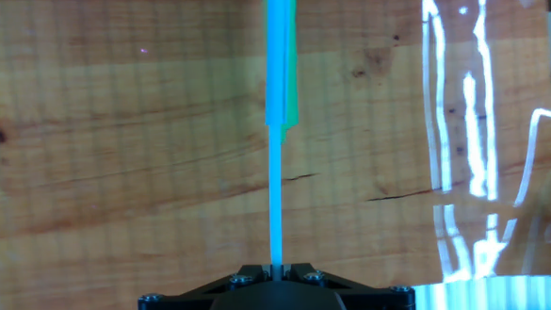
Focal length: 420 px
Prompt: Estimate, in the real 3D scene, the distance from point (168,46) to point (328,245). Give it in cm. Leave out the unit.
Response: 44.5

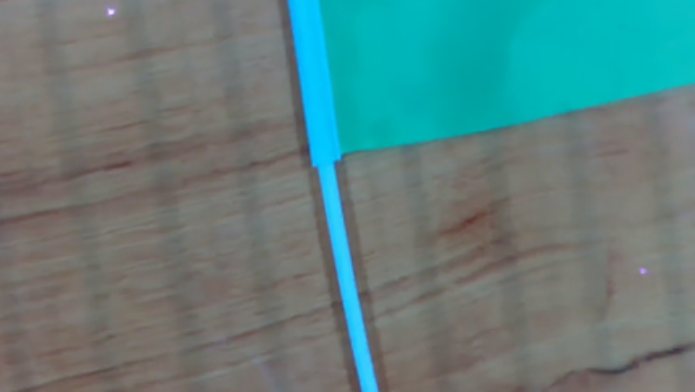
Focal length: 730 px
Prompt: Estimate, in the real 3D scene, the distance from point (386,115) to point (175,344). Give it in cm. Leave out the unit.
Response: 15.0

